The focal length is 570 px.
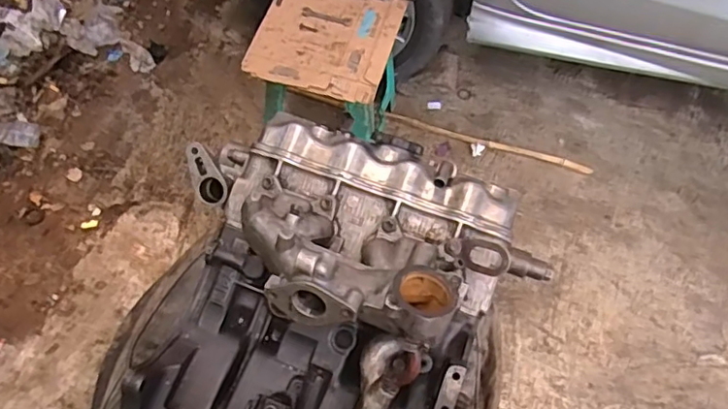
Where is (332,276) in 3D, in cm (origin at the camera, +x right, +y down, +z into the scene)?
(-3.0, 6.8, 53.1)

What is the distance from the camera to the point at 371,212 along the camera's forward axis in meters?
0.639

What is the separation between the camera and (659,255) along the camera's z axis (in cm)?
150.0

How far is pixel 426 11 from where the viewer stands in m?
1.442

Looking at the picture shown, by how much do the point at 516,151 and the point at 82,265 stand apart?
3.950 feet

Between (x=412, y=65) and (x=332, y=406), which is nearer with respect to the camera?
(x=332, y=406)

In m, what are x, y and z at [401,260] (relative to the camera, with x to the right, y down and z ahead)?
(0.038, 0.057, 0.578)

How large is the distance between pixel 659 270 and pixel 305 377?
3.956 feet

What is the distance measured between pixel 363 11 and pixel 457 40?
0.627m

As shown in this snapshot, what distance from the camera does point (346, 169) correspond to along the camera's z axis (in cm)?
65.4

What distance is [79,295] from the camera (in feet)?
4.497

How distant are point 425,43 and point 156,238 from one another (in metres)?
0.872

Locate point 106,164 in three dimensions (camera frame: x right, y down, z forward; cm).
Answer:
(-69.4, -10.8, 152.1)

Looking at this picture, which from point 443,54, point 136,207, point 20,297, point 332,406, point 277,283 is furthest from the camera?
point 443,54

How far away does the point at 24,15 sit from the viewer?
1655 mm

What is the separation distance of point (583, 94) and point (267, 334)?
1.436 meters

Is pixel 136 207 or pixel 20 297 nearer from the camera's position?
pixel 20 297

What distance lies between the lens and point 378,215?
0.636m

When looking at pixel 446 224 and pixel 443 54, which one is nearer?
pixel 446 224

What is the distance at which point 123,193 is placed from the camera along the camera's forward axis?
1499mm

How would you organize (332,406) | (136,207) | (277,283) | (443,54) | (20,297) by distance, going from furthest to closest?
(443,54) > (136,207) > (20,297) > (332,406) > (277,283)

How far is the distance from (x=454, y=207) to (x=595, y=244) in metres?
1.024

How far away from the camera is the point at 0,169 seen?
147.3cm
